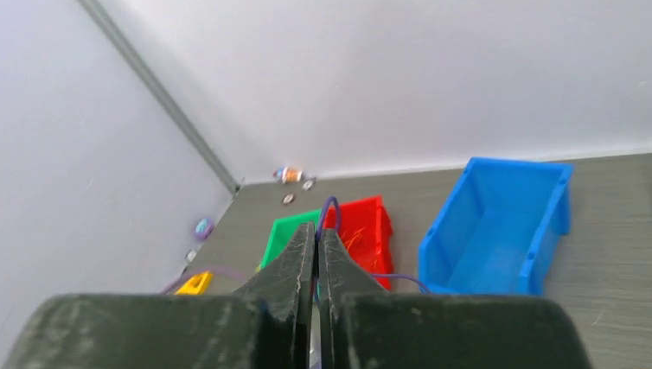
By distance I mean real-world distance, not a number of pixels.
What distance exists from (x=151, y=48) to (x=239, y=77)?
24.4 cm

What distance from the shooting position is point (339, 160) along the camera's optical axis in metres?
0.94

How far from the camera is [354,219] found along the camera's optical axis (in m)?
0.75

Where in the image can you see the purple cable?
[326, 206]

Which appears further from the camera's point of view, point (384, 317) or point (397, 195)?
point (397, 195)

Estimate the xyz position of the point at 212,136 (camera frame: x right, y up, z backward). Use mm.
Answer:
(-324, 137, -1063)

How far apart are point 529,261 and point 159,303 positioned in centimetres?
50.6

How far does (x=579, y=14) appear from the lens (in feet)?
1.81

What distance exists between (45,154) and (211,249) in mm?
418

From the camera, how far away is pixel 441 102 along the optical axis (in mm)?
732

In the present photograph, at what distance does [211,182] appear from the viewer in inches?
44.32

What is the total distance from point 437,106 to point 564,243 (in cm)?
33.2

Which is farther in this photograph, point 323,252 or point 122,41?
point 122,41

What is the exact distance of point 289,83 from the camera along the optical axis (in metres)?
0.83

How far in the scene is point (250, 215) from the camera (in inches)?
39.63

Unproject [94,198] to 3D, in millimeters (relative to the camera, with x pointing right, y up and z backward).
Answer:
(-529, -32, -844)

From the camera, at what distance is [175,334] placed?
32 millimetres

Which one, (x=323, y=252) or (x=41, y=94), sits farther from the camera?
(x=41, y=94)
